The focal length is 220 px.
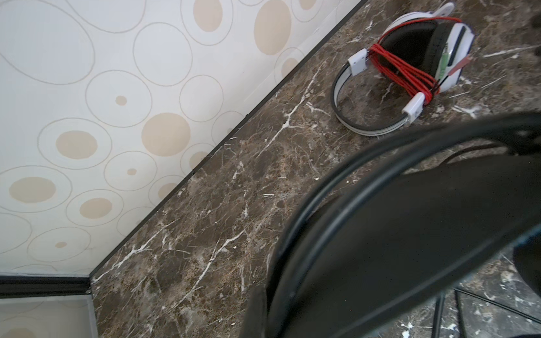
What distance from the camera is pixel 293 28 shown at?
21.03 inches

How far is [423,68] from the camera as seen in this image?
0.355m

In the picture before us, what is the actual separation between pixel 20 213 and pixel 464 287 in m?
0.744

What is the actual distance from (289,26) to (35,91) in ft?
1.619

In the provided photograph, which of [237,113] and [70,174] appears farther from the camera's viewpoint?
[237,113]

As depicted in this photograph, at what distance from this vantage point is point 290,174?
1.472 ft

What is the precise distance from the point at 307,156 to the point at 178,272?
356 millimetres

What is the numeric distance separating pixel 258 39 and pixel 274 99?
0.127m

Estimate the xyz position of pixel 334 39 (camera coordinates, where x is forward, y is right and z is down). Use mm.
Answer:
(550, 159, -303)

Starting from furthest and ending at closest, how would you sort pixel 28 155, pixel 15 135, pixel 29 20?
pixel 28 155 > pixel 15 135 > pixel 29 20

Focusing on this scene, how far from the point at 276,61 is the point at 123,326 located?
2.182ft

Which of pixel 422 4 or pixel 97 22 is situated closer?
pixel 97 22

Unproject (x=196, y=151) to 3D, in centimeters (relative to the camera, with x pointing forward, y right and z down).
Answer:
(56.7, -19.4, -4.2)

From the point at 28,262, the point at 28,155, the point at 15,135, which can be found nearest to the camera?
the point at 15,135

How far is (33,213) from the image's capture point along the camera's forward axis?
0.424m

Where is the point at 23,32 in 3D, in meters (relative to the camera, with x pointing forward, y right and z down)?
(0.296, -0.330, -0.171)

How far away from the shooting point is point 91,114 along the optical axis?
15.46 inches

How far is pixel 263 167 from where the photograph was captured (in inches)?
18.91

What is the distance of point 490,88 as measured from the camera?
1.211ft

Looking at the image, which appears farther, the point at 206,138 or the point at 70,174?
the point at 206,138

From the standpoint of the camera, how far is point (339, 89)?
45.8cm

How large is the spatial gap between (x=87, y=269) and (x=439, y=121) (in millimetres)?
866

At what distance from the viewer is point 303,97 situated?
1.691ft
